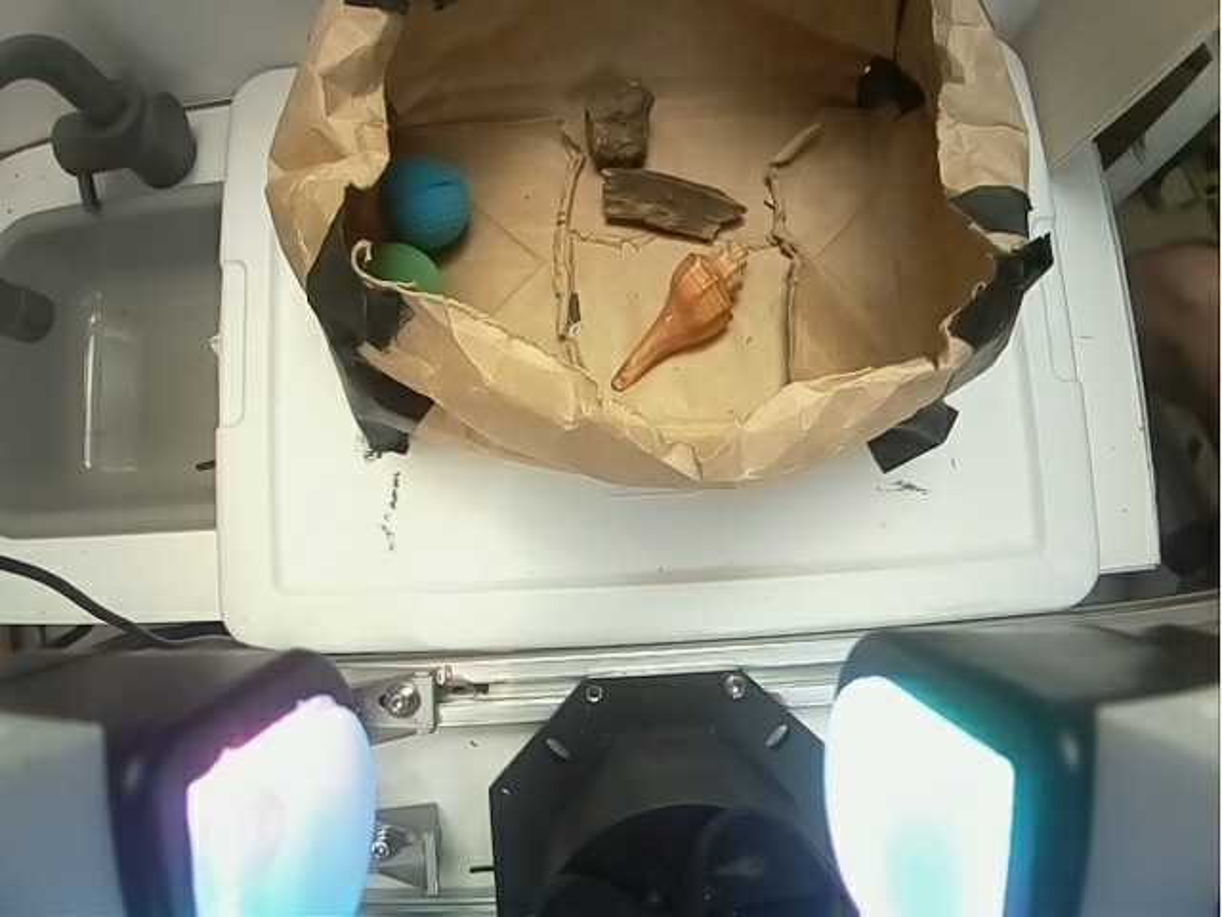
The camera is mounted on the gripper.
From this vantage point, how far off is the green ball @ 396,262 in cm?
26.9 centimetres.
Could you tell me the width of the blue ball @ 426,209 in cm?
3.8 centimetres.
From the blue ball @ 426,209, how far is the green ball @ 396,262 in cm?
2.9 centimetres.
